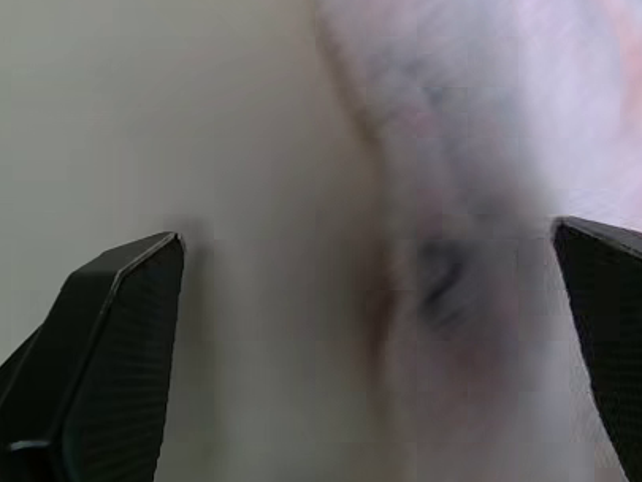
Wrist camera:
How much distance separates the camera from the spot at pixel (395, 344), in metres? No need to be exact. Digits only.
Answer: 0.11
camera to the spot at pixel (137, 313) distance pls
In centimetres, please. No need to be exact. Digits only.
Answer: 8
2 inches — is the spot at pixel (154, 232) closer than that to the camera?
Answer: no
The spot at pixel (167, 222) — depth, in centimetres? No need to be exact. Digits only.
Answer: 11
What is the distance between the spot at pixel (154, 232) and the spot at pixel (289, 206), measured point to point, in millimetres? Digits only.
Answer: 26
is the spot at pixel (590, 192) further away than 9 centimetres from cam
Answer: yes
